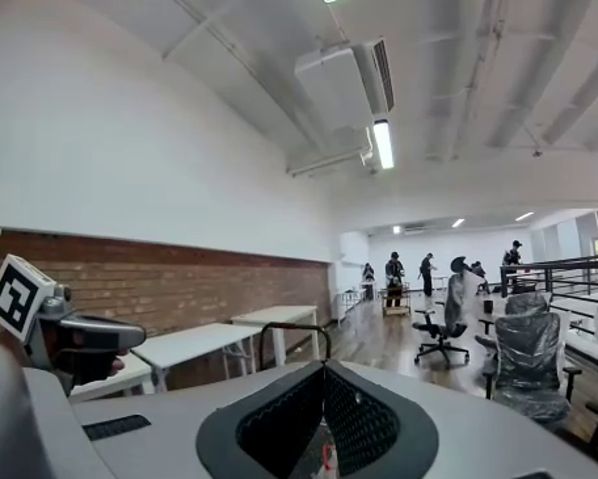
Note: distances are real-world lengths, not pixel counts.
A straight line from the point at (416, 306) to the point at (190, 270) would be 483 cm long.
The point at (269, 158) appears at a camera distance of 265 cm.
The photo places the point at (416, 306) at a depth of 420 cm.
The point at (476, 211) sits 294 cm from the camera.
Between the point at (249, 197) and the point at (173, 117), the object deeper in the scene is the point at (249, 197).
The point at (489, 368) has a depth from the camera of 118 cm.
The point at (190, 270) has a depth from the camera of 159 cm.
